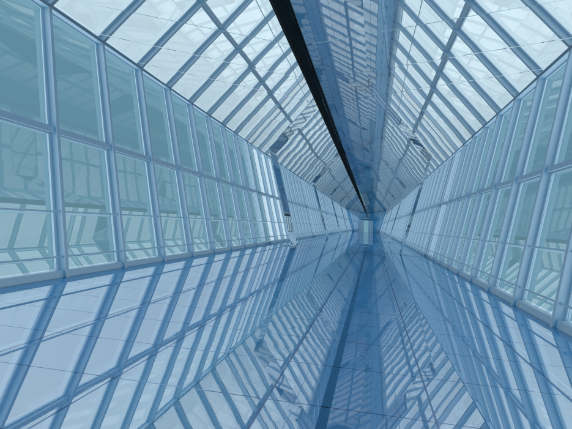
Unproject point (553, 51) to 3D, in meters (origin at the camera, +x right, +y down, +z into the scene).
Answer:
(5.02, -2.94, 9.33)

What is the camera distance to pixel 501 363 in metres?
5.15

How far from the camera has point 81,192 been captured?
1415 inches

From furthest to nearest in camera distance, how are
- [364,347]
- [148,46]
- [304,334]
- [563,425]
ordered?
[148,46] → [304,334] → [364,347] → [563,425]

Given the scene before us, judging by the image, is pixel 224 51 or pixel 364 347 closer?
pixel 364 347

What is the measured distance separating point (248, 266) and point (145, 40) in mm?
5695

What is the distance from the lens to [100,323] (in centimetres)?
545

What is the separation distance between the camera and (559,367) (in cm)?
520

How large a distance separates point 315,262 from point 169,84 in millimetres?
6481

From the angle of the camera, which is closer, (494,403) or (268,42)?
(494,403)

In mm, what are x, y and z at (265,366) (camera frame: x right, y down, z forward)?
(-158, 1081, 4433)

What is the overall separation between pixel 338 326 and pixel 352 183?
28.5m

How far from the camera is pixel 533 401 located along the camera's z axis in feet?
13.5

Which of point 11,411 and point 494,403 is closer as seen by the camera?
point 11,411

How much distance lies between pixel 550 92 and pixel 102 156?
28.2 meters

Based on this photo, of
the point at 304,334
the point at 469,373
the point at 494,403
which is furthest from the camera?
the point at 304,334

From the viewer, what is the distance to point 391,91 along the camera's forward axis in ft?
35.6

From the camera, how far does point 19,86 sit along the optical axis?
41.2 m

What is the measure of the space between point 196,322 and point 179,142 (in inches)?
1144

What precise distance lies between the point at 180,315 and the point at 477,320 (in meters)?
3.82

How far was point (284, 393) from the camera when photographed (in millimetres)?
3822

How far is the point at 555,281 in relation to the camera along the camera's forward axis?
23.0m

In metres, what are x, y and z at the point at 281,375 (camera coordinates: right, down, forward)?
(-0.03, 1.09, 4.23)
